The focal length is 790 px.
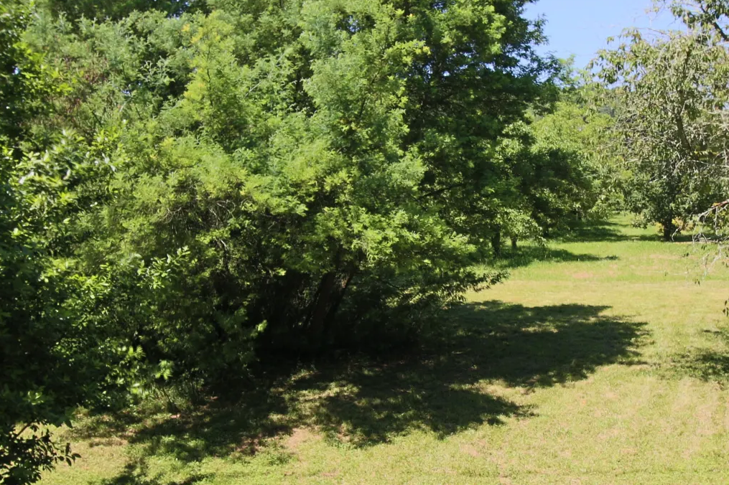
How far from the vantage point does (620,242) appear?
30.4 metres

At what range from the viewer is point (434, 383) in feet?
37.1

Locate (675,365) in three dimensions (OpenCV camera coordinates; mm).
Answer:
(4746, 1875, 11588)

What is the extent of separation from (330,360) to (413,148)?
403 cm

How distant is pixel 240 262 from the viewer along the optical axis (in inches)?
410

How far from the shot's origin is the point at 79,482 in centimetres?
818

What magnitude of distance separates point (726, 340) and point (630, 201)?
55.0 feet

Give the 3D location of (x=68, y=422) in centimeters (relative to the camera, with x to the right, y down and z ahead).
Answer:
(-192, 118, 528)

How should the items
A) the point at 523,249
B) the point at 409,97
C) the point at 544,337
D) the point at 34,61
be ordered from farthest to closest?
the point at 523,249
the point at 544,337
the point at 409,97
the point at 34,61

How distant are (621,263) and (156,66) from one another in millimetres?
16871

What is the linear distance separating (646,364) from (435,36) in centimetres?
590

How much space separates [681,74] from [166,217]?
667 centimetres

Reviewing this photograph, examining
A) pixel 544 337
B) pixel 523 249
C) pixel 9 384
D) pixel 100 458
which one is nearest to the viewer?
pixel 9 384

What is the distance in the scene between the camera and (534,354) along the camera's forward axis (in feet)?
42.1

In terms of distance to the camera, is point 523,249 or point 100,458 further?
point 523,249

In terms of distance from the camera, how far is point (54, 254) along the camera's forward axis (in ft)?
20.1

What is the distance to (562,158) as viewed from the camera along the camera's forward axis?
13.4 meters

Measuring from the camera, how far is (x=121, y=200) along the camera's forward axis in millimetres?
8876

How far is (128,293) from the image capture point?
7.47 metres

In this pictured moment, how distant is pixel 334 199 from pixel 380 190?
0.58m

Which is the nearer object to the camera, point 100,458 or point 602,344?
point 100,458

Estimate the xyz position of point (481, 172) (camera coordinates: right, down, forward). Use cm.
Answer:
(184, -108, 1215)

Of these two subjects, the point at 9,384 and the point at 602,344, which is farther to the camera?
the point at 602,344
